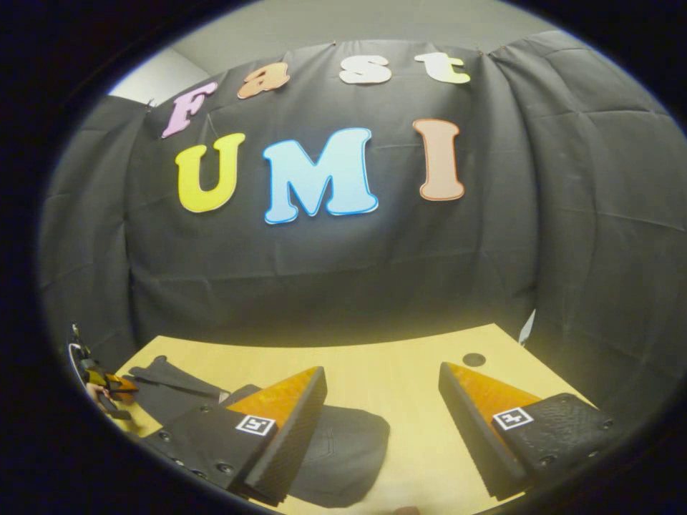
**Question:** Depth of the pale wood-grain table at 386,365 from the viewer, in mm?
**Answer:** about 458 millimetres

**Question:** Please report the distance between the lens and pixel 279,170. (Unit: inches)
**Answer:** about 24.4 inches

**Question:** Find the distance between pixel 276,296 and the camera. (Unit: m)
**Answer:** about 0.662 metres

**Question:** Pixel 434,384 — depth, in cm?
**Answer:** about 36.2 centimetres

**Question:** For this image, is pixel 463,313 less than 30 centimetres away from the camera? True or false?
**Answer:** false

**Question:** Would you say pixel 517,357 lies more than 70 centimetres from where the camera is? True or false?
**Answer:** false

